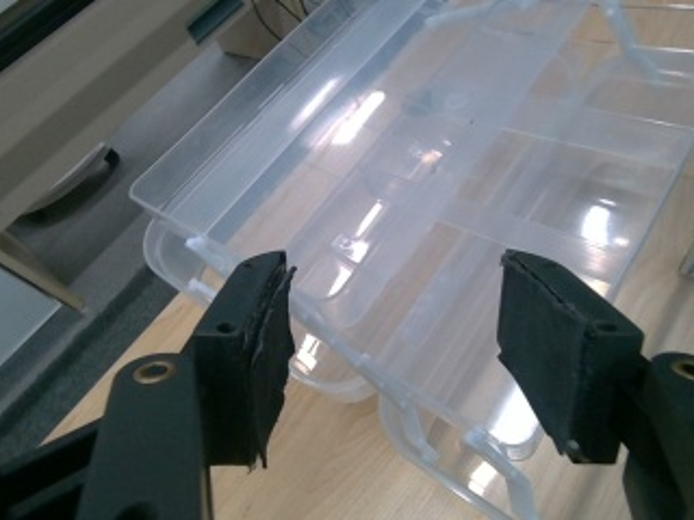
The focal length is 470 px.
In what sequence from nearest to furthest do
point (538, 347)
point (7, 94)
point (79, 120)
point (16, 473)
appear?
point (16, 473) < point (538, 347) < point (7, 94) < point (79, 120)

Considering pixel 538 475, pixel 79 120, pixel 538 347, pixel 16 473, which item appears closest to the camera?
pixel 16 473

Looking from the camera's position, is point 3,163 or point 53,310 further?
point 53,310

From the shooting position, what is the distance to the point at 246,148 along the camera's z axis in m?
0.280

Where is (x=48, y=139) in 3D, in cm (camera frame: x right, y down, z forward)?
(-74.7, -30.1, 117.2)

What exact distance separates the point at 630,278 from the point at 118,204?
1.632 meters

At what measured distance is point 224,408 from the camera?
2.95 inches

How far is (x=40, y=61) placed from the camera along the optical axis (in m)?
1.098

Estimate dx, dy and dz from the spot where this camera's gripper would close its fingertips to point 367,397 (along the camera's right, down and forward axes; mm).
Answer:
(6, 96, 239)

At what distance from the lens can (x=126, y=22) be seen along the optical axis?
120.3 centimetres

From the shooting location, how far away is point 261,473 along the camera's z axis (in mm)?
349

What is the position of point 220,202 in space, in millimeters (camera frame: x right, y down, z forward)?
(-72, -33, 267)

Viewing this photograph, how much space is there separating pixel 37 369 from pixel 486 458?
146.3cm

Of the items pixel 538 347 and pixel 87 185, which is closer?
pixel 538 347

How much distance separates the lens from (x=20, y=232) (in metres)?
1.710

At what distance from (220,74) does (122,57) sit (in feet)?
2.335

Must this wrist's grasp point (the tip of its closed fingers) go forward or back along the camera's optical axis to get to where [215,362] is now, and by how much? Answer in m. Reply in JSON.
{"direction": "back", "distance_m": 0.041}

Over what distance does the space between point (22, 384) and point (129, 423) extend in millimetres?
1540

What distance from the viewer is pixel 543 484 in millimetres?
290

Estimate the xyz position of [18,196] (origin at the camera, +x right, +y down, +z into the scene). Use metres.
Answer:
(-0.821, -0.160, 1.169)

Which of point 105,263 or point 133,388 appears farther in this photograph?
point 105,263

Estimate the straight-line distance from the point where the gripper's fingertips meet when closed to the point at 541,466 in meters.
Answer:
0.247

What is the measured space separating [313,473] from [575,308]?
30.5 cm

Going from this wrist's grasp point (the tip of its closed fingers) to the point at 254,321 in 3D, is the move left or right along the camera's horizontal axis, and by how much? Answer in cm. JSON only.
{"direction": "left", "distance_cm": 2.5}

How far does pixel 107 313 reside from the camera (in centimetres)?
134.8

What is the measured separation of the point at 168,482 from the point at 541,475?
11.89 inches

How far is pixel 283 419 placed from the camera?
0.367 meters
